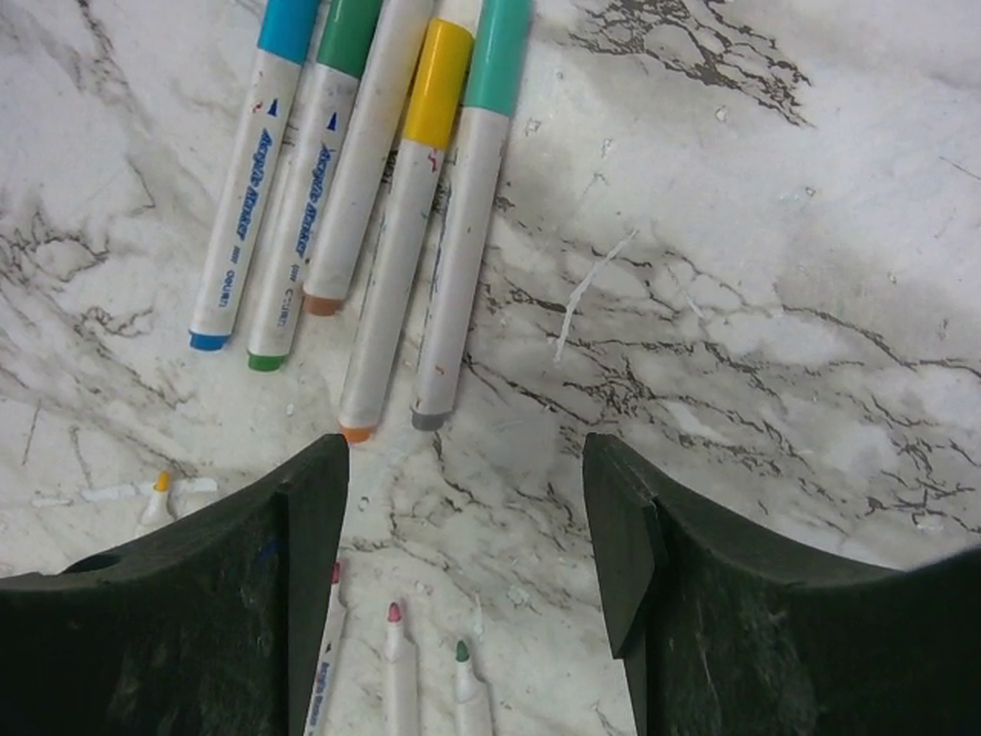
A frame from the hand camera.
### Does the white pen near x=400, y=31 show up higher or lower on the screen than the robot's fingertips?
Higher

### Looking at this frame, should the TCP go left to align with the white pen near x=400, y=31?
Yes

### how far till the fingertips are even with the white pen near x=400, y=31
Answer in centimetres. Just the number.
8.6

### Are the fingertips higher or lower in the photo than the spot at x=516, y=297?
Lower

